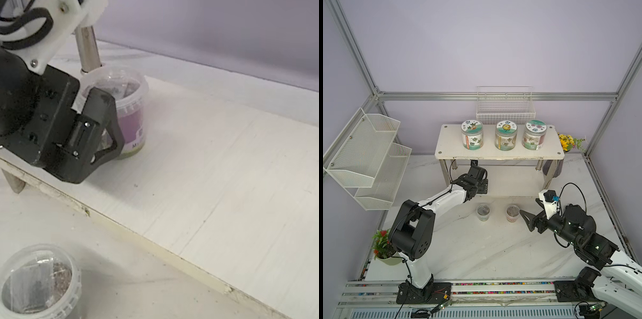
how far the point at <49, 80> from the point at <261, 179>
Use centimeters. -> 20
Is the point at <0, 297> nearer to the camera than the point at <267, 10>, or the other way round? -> point at <0, 297>
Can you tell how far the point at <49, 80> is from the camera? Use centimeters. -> 30
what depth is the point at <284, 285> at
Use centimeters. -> 32
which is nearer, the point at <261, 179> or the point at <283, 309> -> point at <283, 309>
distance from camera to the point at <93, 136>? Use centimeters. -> 31
